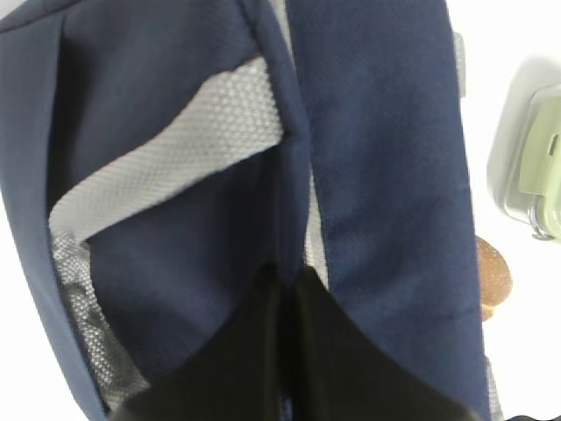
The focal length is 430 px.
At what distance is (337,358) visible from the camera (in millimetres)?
74

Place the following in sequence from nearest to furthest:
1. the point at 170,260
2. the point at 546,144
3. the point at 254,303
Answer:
1. the point at 254,303
2. the point at 170,260
3. the point at 546,144

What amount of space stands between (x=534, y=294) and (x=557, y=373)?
0.10m

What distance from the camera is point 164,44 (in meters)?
0.11

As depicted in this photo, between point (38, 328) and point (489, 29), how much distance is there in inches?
17.47

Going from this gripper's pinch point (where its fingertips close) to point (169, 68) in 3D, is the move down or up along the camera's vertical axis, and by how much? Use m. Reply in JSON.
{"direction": "up", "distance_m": 0.064}

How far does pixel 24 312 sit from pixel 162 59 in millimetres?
262

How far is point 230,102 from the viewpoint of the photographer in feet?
0.32

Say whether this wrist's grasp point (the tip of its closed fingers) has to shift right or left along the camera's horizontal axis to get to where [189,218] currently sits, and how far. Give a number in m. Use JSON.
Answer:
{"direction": "left", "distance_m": 0.029}

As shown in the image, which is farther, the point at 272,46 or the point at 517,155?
the point at 517,155

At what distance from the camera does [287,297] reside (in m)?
0.10

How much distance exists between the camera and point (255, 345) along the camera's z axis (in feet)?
0.25

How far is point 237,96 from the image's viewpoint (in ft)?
0.32

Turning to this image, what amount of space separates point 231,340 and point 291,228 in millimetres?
37

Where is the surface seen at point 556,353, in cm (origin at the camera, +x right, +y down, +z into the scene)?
(30.4, 17.3, 47.9)

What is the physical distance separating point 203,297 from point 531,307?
1.478 ft

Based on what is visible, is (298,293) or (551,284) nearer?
(298,293)

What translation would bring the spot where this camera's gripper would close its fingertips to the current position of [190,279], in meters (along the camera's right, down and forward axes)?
(-0.029, -0.006, 0.011)

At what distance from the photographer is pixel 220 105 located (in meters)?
0.10

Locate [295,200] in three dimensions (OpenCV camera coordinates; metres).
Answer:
(0.004, 0.001, 0.108)

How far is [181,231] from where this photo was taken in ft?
0.42

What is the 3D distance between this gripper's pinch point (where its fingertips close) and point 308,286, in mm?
21

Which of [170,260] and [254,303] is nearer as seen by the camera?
[254,303]

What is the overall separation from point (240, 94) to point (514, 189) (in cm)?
40.9

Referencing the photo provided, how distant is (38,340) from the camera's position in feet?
0.99

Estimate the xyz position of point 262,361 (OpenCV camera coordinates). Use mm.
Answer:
(-3, 27, 72)

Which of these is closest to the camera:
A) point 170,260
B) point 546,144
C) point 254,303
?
point 254,303
